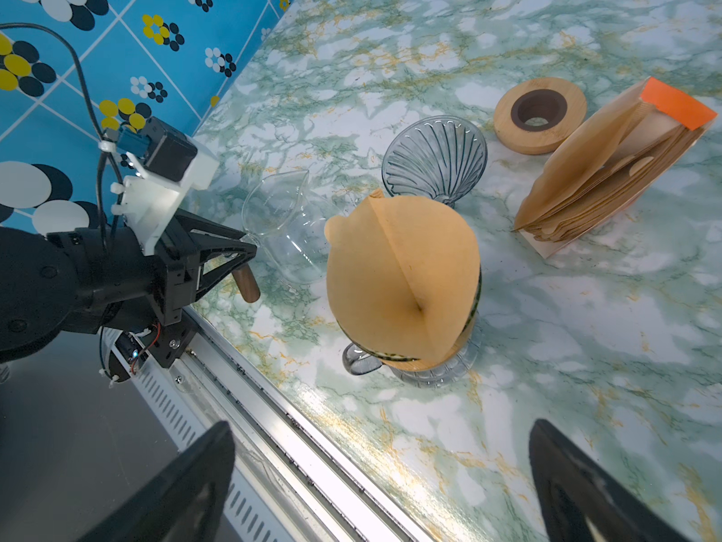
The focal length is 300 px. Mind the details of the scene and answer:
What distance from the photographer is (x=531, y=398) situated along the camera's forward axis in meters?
0.275

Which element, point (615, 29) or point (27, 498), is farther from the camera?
point (27, 498)

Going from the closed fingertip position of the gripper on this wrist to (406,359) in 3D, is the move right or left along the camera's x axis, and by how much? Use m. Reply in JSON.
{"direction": "right", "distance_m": 0.020}

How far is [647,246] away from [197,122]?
2.850 ft

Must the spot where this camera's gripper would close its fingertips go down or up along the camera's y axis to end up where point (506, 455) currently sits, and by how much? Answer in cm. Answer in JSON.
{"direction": "down", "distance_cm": 10.9}

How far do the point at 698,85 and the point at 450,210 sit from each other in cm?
37.9

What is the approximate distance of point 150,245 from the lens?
261 mm

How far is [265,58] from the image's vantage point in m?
0.668

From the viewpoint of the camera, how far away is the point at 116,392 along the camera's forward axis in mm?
486

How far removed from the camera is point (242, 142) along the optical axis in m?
0.592

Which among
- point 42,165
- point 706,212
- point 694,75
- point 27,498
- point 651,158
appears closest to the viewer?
point 651,158

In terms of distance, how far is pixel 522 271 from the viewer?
315 millimetres

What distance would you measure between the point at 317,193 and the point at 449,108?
22.8 cm

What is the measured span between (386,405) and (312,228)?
9.91 inches

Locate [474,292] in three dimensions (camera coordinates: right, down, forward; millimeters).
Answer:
(62, 11, 160)

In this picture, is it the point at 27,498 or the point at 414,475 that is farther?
the point at 27,498

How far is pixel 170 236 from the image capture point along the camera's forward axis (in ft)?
0.893

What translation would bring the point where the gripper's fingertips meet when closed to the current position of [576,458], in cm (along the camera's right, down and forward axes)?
(4.4, -0.7, -2.8)

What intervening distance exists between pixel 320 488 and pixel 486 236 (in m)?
0.315

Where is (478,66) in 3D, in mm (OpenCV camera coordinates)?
(177, -288, 433)

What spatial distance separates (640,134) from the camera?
222 millimetres

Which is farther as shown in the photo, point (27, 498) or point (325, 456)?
point (27, 498)

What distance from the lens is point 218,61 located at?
0.720m

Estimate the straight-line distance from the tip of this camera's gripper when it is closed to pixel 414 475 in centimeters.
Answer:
24.5

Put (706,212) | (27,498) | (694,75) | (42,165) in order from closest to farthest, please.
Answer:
(706,212) < (694,75) < (27,498) < (42,165)

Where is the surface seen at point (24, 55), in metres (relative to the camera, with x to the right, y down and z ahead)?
(-0.538, -0.324, 0.519)

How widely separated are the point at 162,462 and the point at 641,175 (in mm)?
597
